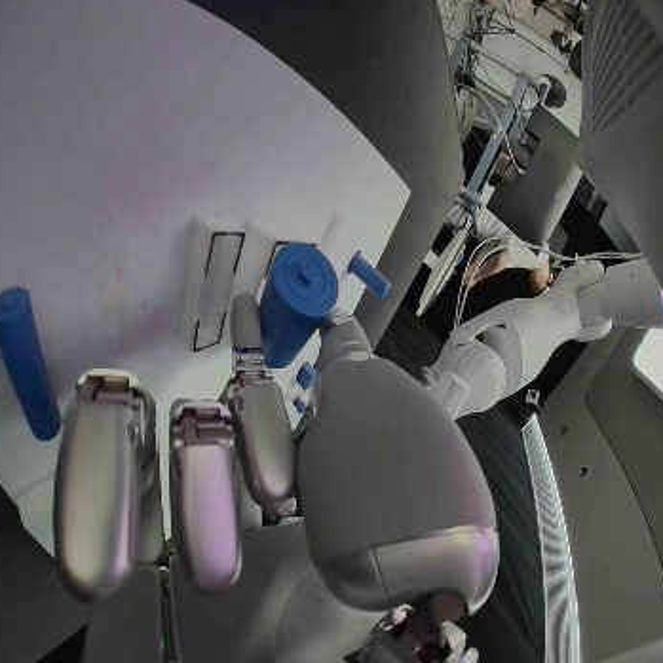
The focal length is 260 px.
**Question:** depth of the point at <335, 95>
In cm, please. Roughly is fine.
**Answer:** Its depth is about 13 centimetres.

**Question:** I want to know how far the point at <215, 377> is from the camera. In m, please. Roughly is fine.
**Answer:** I'd say 0.17 metres.

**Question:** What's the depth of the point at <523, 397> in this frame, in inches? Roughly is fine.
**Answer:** 97 inches or so.

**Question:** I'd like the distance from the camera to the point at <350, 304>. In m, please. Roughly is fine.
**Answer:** Close to 0.33 metres.

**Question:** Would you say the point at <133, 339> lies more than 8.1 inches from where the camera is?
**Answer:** No

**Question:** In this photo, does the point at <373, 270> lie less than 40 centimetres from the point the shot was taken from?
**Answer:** Yes

